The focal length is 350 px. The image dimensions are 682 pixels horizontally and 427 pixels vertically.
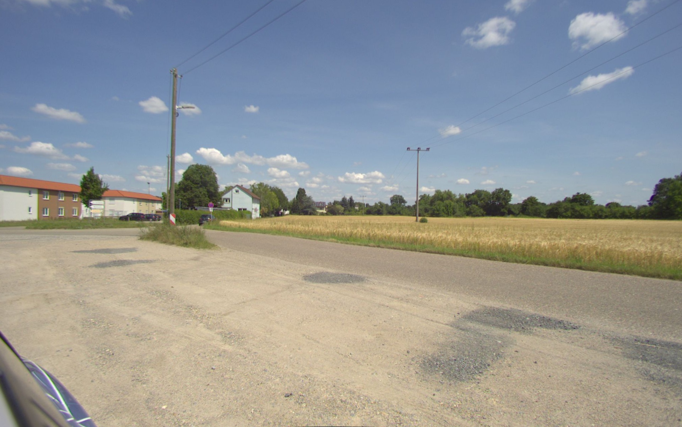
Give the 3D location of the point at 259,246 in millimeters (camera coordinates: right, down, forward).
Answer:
(-3145, 1363, 14537)

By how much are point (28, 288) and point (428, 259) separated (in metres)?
9.49

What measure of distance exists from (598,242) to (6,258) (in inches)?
732

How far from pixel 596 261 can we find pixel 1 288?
14.2 metres

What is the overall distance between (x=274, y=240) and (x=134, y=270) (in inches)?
347

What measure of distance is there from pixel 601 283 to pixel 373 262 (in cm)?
514

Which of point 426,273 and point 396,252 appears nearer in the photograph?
point 426,273

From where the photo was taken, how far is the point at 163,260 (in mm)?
10739

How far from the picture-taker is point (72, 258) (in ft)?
36.8

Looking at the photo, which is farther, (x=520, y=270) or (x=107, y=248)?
(x=107, y=248)

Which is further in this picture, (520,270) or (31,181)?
(31,181)

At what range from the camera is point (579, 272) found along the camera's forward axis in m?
8.27

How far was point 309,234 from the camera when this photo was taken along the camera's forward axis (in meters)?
21.4

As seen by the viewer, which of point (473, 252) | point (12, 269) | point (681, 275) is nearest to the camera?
point (681, 275)

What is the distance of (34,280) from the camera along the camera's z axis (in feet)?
25.3

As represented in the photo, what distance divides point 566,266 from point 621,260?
6.48ft

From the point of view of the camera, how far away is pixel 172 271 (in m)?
8.98

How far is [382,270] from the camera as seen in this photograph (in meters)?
8.70

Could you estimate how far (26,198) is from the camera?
58076 mm

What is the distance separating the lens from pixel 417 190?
6032cm

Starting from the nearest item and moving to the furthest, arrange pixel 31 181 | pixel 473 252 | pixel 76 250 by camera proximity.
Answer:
pixel 473 252
pixel 76 250
pixel 31 181

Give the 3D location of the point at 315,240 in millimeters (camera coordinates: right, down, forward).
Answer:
(-1040, 1375, 18185)

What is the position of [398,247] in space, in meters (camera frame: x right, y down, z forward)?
(2.43, 1.30, 13.62)
